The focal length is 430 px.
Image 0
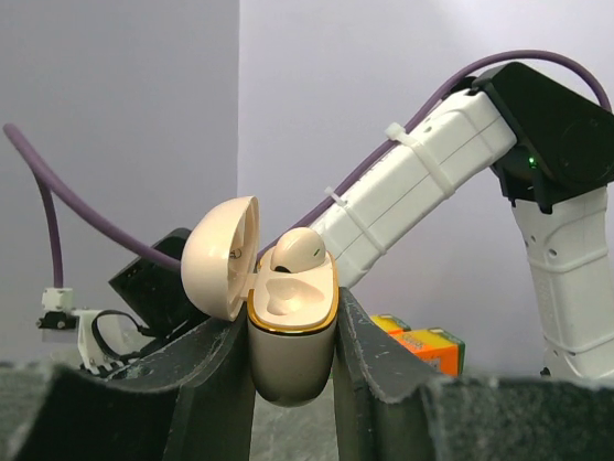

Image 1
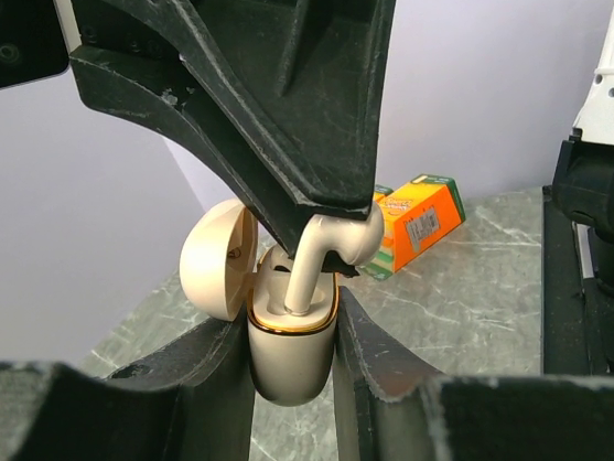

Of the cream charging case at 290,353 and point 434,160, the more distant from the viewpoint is point 434,160.
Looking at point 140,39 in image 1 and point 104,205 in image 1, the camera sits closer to point 140,39 in image 1.
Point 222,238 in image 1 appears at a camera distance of 10 cm.
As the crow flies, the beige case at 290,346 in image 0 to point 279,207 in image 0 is 88 cm.
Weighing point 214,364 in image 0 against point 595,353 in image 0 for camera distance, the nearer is point 214,364 in image 0.
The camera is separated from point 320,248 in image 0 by 13 cm.
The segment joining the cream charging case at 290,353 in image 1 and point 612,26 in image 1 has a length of 36 cm.
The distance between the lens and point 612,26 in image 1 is 31 cm.
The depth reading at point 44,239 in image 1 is 71 cm.
